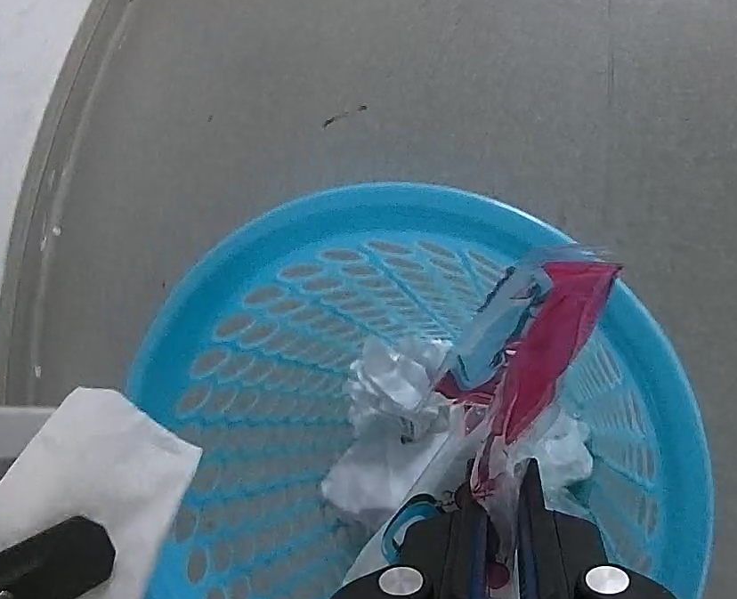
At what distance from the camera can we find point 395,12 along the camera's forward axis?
527mm

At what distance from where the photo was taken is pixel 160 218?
58.9 cm

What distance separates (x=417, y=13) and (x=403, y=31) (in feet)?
0.086

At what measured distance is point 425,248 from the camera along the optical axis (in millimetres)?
231

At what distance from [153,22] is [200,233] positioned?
388mm

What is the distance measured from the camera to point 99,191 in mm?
646

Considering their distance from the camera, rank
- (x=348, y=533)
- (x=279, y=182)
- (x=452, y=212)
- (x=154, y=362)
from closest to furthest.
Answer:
(x=452, y=212), (x=154, y=362), (x=348, y=533), (x=279, y=182)

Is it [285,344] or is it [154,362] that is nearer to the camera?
[154,362]

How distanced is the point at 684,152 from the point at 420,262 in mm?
296

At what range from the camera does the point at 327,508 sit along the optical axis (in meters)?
0.371

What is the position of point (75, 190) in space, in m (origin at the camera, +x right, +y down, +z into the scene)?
(-0.413, -0.154, 0.670)

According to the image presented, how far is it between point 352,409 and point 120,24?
71.6 centimetres

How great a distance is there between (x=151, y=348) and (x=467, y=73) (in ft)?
1.252

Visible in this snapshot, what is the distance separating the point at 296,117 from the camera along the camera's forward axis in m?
0.543

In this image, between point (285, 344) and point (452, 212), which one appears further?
point (285, 344)

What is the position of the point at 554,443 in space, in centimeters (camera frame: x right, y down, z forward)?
(11.7, 9.2, 32.7)

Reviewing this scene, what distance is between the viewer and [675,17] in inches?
16.35

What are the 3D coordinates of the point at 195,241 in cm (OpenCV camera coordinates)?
(-18.6, -6.2, 56.1)

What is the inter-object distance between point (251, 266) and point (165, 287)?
0.364 metres

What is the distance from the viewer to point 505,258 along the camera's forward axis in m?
0.201

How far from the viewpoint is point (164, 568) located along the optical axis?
0.236 meters

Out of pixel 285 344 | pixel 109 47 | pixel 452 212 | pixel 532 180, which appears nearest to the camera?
pixel 452 212

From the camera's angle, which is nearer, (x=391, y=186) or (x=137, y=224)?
(x=391, y=186)
